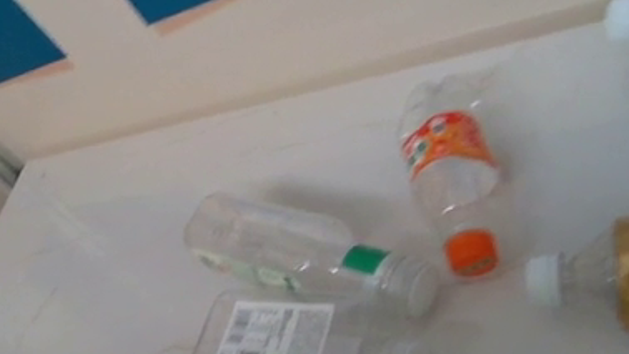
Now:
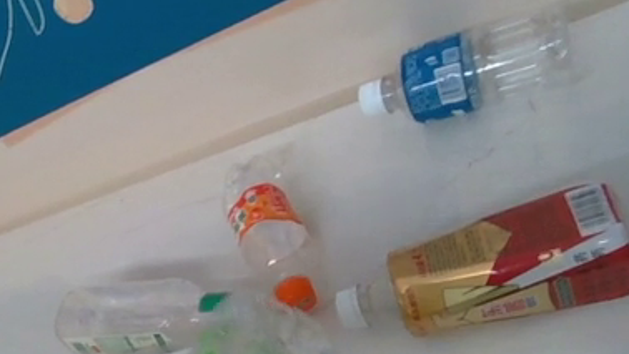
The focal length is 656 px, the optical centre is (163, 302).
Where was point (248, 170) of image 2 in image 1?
[439, 93]
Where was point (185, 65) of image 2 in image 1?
out of view
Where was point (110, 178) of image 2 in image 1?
[266, 86]
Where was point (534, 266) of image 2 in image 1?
out of view
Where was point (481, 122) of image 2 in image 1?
out of view
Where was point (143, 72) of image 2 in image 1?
out of view
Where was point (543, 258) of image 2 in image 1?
out of view
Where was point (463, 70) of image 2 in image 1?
out of view
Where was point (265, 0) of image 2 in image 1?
out of view
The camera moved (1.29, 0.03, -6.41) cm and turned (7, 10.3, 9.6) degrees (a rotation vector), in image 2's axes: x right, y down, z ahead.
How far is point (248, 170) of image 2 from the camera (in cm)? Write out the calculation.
Same point in image 1: (439, 93)
Lens distortion: small
Corrected for the turn = (439, 93) rotated by (-7, -10.3, -9.6) degrees = (274, 157)
Disparity in x = 274 - 248 = 26 px
Pixels from centre = 274 - 163 = 111 px
Depth = (focal length * move right - pixels from centre * move ahead) / disparity = (656 * 1.29 - 111 * (-6.41)) / 26 = (846.24 - (-711.51)) / 26 = 1557.75 / 26 = 59.9 cm
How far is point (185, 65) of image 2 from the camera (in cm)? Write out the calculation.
Same point in image 1: out of view, so can't triangulate
Depth by eye ≈ 62.4 cm
